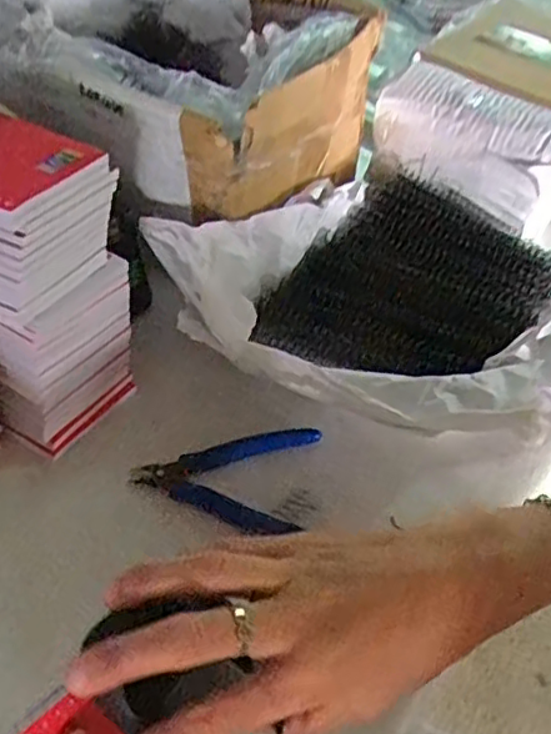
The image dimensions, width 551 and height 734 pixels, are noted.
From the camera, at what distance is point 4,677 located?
0.350 metres

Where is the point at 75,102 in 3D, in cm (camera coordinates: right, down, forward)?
(-14.2, -18.8, 51.2)

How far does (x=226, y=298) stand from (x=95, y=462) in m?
0.140

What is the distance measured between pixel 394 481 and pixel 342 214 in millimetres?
248

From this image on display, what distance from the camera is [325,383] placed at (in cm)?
43.8

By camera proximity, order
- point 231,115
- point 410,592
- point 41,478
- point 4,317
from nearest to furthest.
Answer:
point 410,592 → point 4,317 → point 41,478 → point 231,115

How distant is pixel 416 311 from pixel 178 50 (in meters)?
0.387

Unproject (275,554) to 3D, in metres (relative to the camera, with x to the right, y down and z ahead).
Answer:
(0.000, 0.077, 0.282)

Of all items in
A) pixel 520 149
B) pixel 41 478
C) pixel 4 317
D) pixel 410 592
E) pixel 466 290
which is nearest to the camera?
pixel 410 592

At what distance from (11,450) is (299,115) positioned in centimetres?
32.5

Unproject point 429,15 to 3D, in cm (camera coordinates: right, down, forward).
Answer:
(25.4, -57.9, 118.3)

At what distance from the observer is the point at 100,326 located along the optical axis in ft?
1.508

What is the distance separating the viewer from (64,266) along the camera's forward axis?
41.8 centimetres

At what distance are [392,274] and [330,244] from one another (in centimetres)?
6.2

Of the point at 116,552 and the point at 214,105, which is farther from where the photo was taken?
the point at 214,105

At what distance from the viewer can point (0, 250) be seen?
378 mm

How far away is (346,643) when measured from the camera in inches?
10.19

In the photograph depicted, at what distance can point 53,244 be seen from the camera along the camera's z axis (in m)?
0.403

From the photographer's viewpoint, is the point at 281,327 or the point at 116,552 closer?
the point at 116,552

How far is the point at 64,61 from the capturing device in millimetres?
504

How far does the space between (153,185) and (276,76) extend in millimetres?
118

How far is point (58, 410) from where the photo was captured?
439 millimetres

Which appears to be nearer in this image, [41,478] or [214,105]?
[41,478]
